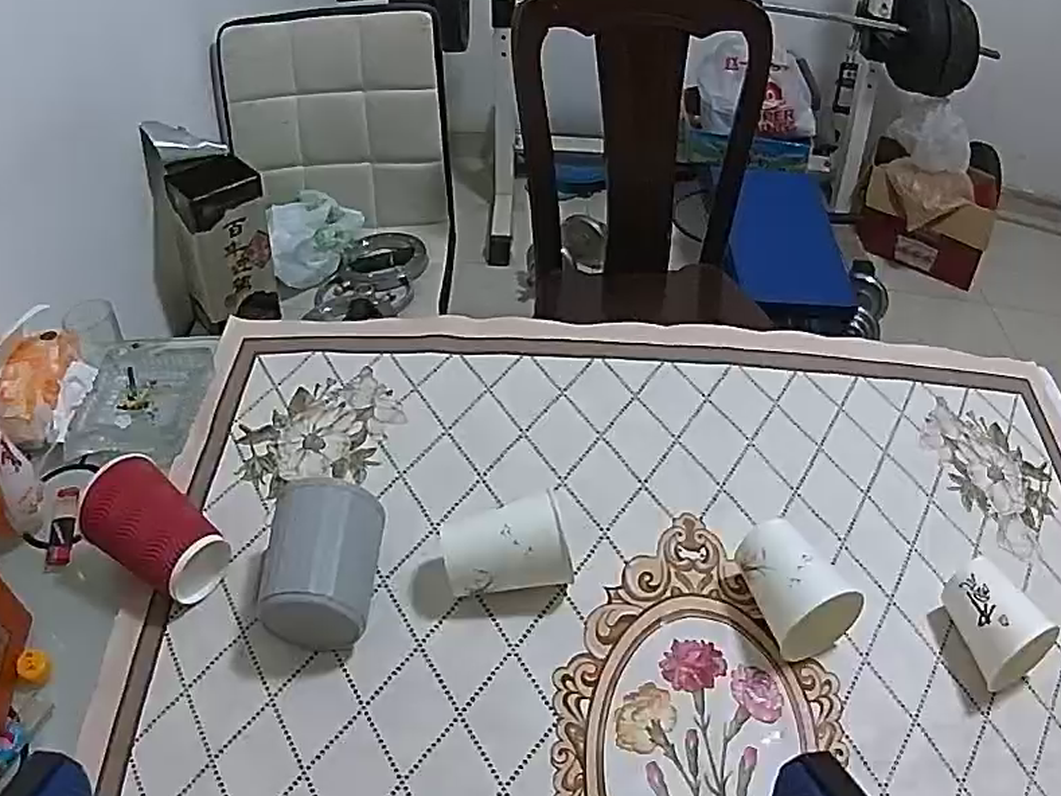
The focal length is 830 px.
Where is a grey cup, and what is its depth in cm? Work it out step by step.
Pixel: (312, 596)
Edges: (304, 645), (337, 482)
Span in pixels = sqrt((337 - 304)^2 + (645 - 482)^2) = 166 px
True span: about 11.8 cm
Distance from the camera = focal length * true span / span in pixels = 830 * 11.8 / 166 = 59.0 cm
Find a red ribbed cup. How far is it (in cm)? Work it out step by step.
Pixel: (133, 510)
Edges: (121, 563), (187, 497)
Span in pixels = sqrt((187 - 121)^2 + (563 - 497)^2) = 93 px
True span: about 7.2 cm
Distance from the camera = focal length * true span / span in pixels = 830 * 7.2 / 93 = 64.3 cm
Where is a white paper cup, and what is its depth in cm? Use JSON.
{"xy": [798, 589], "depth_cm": 52.4}
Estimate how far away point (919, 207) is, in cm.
180.5
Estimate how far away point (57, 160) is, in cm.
86.5
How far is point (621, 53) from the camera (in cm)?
110.2
